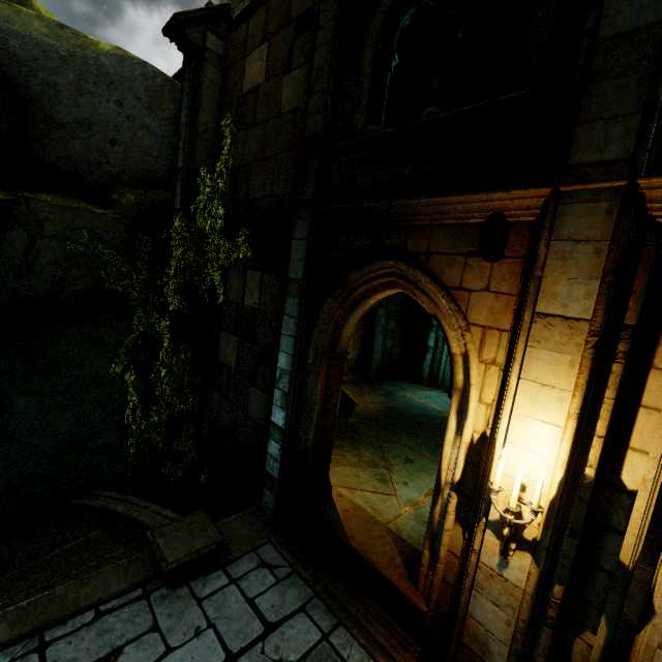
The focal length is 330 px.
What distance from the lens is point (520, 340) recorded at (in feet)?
10.2

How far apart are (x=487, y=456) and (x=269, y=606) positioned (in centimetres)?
366

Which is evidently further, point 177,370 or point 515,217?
point 177,370

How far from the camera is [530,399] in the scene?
3090 mm

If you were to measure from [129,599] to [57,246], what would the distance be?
772 centimetres

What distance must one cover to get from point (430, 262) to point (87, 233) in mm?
8285

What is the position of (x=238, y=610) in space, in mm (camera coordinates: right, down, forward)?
(-1240, 3748, 4434)

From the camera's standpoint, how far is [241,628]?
13.8ft

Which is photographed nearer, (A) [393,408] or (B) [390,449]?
(B) [390,449]

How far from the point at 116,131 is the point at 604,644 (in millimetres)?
13332

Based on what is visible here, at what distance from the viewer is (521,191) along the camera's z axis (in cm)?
312

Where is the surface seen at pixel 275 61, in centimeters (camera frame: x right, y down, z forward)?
(-107, -519, 637)

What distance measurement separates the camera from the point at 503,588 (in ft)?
10.7

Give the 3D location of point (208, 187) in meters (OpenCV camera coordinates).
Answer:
(-2.73, -3.20, 7.38)

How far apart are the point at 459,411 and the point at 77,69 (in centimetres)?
1204

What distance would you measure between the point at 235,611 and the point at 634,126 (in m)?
6.72

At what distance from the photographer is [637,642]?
2908mm

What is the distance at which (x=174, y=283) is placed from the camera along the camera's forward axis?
322 inches

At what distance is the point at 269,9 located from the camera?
6523 mm

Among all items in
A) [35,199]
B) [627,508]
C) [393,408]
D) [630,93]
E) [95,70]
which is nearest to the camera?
[630,93]

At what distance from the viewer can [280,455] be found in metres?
5.79

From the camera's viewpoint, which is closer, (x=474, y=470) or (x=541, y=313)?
(x=541, y=313)

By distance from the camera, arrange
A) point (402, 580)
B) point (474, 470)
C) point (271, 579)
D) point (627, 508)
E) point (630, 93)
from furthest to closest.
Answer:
point (271, 579), point (402, 580), point (474, 470), point (627, 508), point (630, 93)
